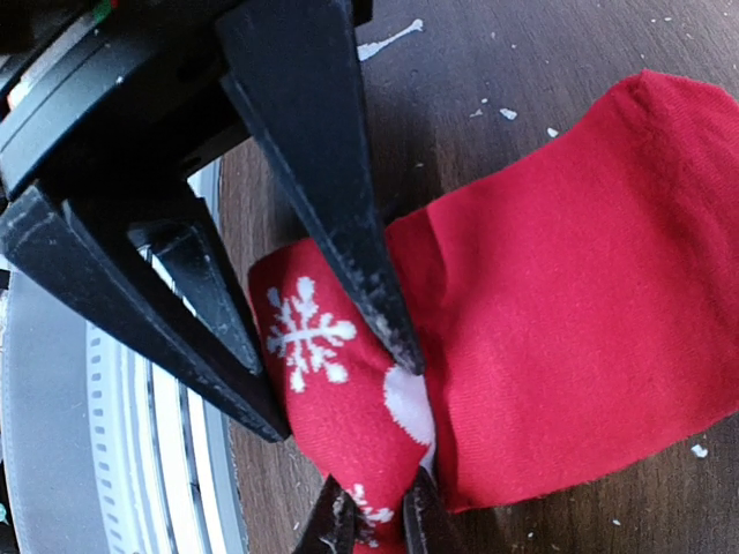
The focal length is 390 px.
Q1. What distance separates the sock near [577, 312] from the camera? Round it.
A1. About 0.08 m from the camera.

Q2. What distance separates the spot at [671, 283] from the camera? Round it.
A2. About 0.07 m from the camera.

Q3. What distance separates the spot at [186, 313] from the camera? Round it.
A3. About 0.07 m from the camera.

Q4. What distance separates the spot at [114, 309] from the camera? Round it.
A4. About 0.06 m from the camera.

Q5. What distance separates the spot at [385, 413] from the camera? Round it.
A5. About 0.08 m from the camera.

Q6. What distance separates the spot at [49, 257] from the camera? Round it.
A6. About 0.05 m from the camera.

